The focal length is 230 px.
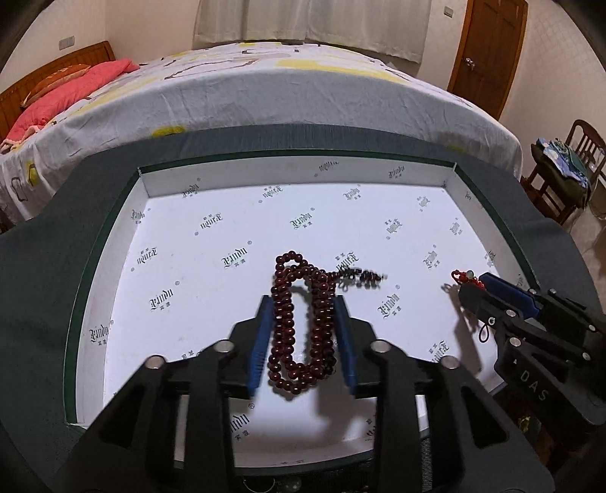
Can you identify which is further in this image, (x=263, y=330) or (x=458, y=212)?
(x=458, y=212)

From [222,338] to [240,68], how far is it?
450 millimetres

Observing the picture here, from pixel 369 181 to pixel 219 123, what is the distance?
28.2 centimetres

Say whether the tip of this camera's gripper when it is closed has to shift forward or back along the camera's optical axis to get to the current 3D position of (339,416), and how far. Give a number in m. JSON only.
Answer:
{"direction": "back", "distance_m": 0.032}

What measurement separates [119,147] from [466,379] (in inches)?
20.77

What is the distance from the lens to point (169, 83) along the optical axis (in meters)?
0.30

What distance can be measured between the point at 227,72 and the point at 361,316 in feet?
1.37

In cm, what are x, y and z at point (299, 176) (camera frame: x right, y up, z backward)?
(-0.3, 6.2, -20.5)

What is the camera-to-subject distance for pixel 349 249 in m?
0.17

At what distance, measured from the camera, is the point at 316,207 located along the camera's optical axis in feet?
0.63

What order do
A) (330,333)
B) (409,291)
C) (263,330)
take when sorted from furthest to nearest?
(409,291) → (330,333) → (263,330)

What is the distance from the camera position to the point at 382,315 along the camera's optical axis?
13.7 centimetres

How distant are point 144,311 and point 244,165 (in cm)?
14.0

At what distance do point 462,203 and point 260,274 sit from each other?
0.22m

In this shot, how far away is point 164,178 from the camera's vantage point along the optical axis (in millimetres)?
179

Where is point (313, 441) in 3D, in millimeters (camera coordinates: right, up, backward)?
(5, -101, -88)

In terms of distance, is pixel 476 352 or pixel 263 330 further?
pixel 476 352

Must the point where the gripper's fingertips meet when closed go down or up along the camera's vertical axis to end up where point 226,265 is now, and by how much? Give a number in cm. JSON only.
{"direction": "up", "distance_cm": 2.1}

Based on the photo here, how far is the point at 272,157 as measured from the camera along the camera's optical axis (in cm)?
18.8

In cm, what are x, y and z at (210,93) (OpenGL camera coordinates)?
(-15.8, 25.7, -31.4)

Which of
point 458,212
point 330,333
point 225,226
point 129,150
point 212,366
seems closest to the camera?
point 212,366

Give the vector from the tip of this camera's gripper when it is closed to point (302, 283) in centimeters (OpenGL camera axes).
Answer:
(0.0, 1.0, -1.7)

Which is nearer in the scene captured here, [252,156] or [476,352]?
[476,352]

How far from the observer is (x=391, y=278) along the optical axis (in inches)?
6.10

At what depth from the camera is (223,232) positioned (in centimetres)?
16.9

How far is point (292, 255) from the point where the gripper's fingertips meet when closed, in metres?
0.03

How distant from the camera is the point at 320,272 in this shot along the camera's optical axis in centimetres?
14.1
